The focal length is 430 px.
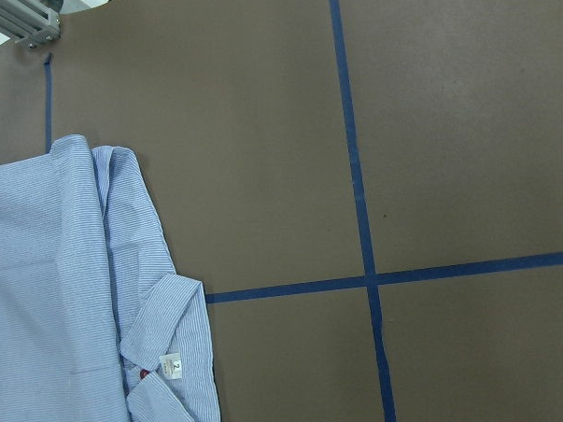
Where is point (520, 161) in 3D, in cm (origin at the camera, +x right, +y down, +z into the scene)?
(20.4, -4.2, 36.8)

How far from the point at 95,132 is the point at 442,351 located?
46.8 cm

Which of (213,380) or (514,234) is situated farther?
(213,380)

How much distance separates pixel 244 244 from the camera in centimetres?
44.8

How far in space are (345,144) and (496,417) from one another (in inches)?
10.56

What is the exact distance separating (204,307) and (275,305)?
3.06 inches

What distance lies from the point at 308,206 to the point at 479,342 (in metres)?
0.191

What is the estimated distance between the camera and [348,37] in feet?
1.448

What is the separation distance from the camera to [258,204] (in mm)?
449

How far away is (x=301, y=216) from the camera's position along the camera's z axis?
0.430m

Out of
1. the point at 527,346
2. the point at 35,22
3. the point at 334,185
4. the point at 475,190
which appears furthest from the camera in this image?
the point at 35,22

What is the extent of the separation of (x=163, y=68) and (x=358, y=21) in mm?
236

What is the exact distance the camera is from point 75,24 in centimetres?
58.7

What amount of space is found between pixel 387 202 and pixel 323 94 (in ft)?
0.427

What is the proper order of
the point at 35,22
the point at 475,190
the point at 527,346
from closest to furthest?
the point at 527,346
the point at 475,190
the point at 35,22

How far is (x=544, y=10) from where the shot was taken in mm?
379

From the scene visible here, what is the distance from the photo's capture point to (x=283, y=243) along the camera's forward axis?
43.2cm

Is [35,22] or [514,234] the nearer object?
[514,234]

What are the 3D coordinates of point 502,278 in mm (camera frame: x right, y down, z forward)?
(184, 56, 359)

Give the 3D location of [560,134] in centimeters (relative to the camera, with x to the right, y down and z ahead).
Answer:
(23.4, -6.4, 36.1)

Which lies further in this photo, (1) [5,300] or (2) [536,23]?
(1) [5,300]

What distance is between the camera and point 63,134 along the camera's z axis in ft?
1.861

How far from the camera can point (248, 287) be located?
43.9 centimetres
